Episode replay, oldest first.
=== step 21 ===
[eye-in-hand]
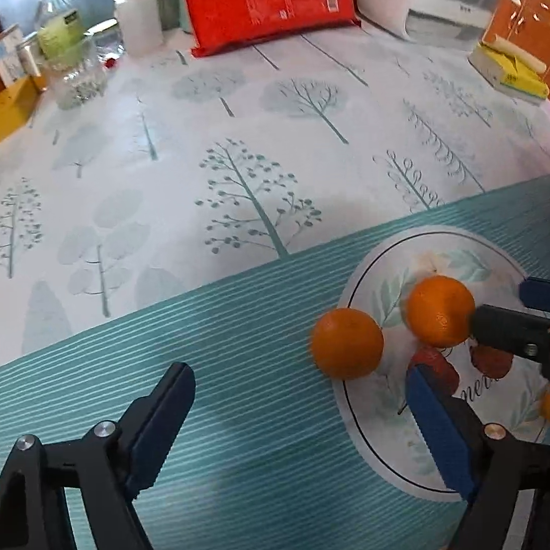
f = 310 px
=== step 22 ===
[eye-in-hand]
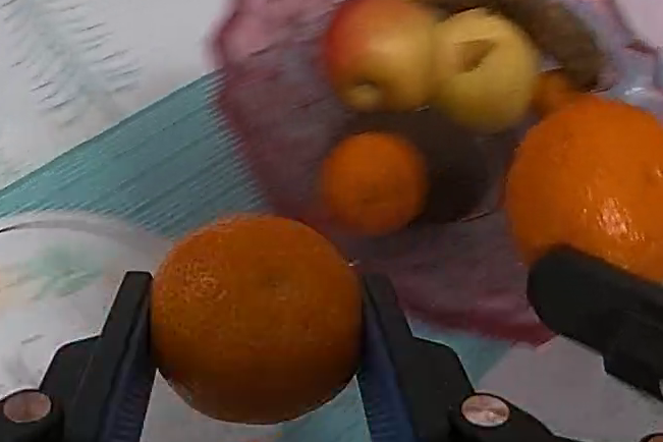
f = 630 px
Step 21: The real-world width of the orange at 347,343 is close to 3.9 cm.
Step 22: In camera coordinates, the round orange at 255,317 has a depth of 9.5 cm.
